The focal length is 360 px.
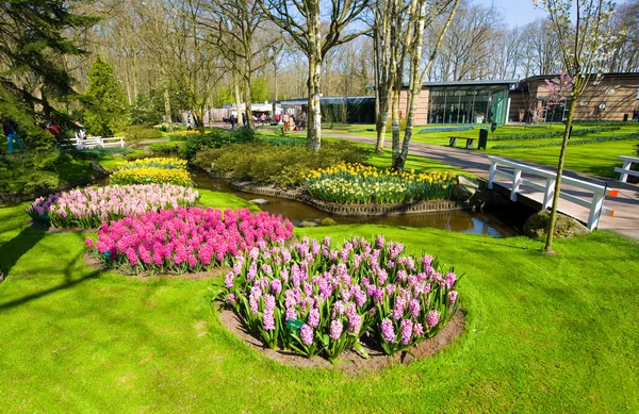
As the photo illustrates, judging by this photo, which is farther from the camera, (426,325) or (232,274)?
(232,274)

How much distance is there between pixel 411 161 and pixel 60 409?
53.2 ft

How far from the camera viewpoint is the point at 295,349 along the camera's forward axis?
3814 mm

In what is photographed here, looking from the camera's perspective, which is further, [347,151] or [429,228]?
[347,151]

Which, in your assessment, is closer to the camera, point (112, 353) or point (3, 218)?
point (112, 353)

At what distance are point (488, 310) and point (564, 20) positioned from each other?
448 centimetres

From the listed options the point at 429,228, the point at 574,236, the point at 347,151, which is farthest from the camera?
the point at 347,151

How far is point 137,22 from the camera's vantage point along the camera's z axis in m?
38.3

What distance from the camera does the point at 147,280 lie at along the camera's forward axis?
215 inches

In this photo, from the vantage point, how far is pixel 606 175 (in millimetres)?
13742

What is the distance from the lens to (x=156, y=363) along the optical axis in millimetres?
3795

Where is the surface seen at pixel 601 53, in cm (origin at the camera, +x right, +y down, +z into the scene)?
(412, -224, 532)

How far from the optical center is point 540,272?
227 inches

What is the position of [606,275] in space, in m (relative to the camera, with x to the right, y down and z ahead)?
(4.48, 1.06, 5.68)

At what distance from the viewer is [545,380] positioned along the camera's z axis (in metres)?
3.58

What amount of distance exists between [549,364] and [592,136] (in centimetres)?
3054

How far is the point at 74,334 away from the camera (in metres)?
4.26

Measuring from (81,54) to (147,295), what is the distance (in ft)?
34.5

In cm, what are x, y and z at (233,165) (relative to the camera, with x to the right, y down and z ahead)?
(-396, -192, 1680)

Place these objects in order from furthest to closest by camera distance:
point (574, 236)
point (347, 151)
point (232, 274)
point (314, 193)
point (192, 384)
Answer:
point (347, 151) > point (314, 193) > point (574, 236) > point (232, 274) > point (192, 384)

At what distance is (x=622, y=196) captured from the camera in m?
10.6

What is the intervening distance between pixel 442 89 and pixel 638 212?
37.4 meters

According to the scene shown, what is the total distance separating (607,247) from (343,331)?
5.82 meters
